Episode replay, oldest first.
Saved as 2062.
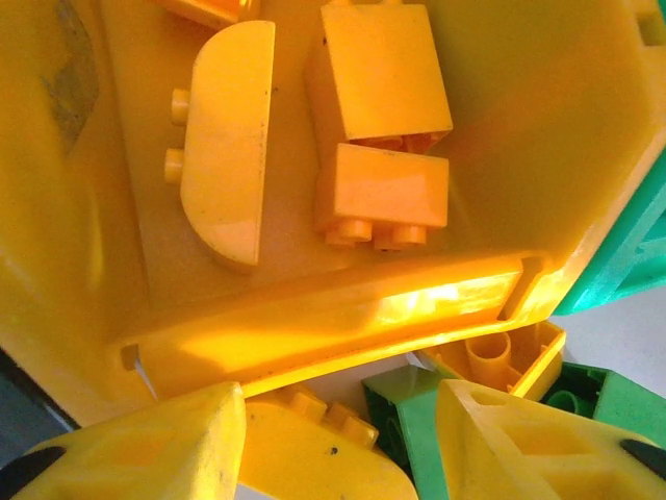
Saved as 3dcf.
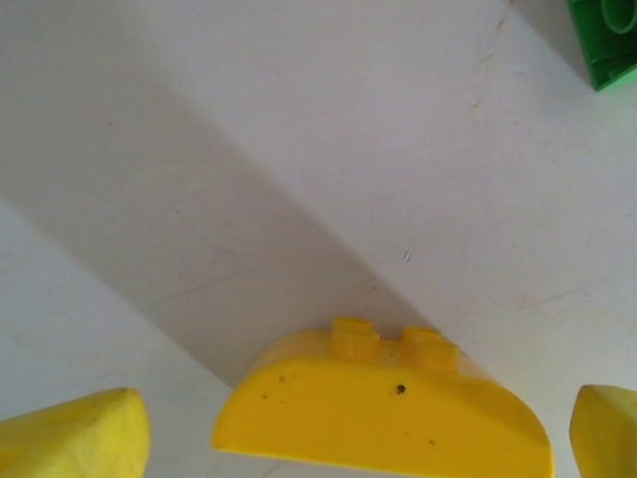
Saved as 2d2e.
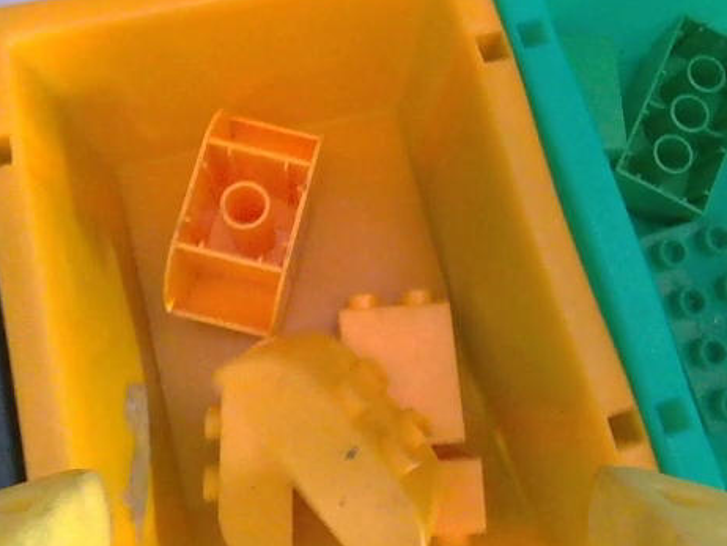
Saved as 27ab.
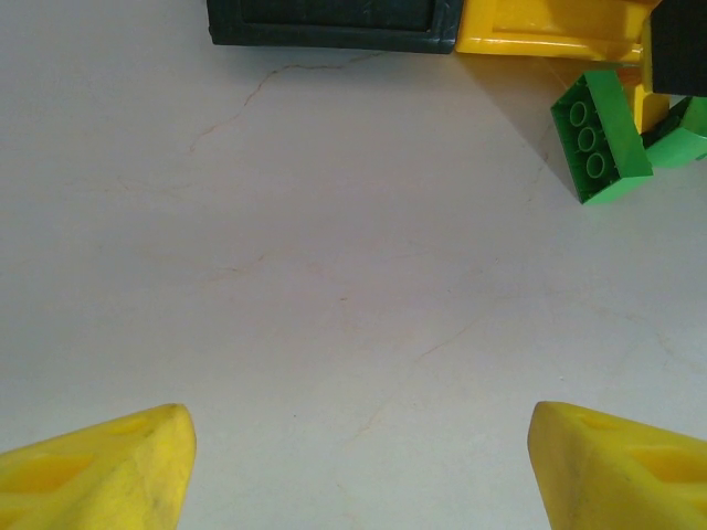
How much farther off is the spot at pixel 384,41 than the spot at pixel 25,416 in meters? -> 0.043 m.
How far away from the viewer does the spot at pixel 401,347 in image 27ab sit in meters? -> 0.201 m.
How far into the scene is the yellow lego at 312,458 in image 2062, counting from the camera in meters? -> 0.098 m.
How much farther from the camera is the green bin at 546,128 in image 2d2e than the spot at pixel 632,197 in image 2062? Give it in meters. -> 0.054 m.
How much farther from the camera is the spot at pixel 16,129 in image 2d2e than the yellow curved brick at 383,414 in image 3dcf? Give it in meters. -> 0.038 m.
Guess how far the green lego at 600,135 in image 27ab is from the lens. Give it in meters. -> 0.226 m.
